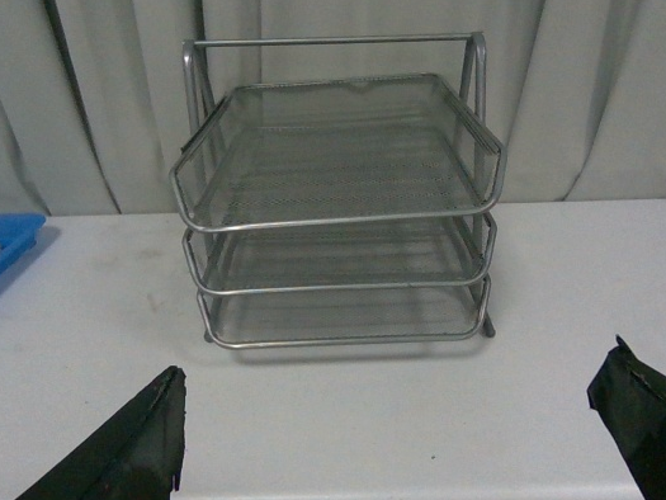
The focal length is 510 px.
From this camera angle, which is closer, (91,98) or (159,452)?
(159,452)

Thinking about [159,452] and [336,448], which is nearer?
[159,452]

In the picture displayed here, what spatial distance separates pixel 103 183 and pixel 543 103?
2.032 ft

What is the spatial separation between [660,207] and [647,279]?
202 mm

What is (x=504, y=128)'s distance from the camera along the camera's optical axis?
68.2 centimetres

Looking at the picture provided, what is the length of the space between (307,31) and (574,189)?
432 millimetres

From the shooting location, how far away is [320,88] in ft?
2.143

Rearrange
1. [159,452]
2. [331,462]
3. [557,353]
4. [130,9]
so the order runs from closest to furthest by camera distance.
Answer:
[159,452] → [331,462] → [557,353] → [130,9]

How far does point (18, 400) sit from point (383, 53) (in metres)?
0.546

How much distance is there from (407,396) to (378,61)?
1.358 ft

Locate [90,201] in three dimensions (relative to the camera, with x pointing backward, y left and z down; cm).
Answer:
(-74.7, 36.1, -7.3)

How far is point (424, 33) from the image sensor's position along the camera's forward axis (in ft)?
2.013

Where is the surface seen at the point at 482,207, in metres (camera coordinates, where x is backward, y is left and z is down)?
(-0.383, -0.113, -0.032)

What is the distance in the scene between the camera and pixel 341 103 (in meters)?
0.665

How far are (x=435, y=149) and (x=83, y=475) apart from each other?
0.671 metres

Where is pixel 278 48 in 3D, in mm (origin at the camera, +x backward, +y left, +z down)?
(-627, 68, -250)

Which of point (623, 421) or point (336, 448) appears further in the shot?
point (336, 448)

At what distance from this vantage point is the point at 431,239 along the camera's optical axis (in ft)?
2.174

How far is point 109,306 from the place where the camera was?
56.5 cm

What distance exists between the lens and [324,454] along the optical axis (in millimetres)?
390

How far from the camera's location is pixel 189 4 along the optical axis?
23.60 inches

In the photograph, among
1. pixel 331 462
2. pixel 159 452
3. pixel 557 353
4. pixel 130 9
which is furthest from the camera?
pixel 130 9

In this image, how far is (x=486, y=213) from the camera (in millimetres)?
426
